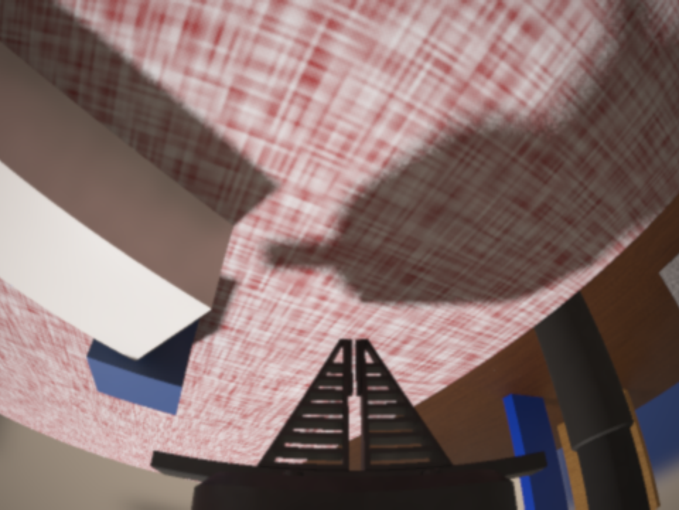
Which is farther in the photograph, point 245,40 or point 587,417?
point 587,417

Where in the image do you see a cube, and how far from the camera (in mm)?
(144, 373), 109 mm

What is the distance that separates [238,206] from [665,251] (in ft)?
5.471

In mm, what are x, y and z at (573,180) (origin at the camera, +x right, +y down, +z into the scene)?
(76, -24, 98)

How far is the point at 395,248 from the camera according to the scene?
0.118 m

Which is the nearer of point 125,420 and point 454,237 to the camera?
point 454,237

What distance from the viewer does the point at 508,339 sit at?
0.164 m

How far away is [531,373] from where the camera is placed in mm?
1694

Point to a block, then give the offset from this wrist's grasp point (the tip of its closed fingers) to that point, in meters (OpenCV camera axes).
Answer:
[47,191], offset (-0.070, -0.046, -0.070)

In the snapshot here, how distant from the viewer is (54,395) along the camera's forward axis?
0.801 ft

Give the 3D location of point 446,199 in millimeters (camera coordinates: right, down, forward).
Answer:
(32, -17, 104)

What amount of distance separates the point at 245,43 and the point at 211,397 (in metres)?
0.204

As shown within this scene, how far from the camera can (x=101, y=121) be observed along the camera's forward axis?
3.18 inches

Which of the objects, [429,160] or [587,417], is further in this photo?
[587,417]

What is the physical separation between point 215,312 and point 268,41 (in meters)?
0.107

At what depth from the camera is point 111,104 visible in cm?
7.8

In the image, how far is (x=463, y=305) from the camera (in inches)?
5.58

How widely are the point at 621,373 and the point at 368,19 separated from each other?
2.842 metres

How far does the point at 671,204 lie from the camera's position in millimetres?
893
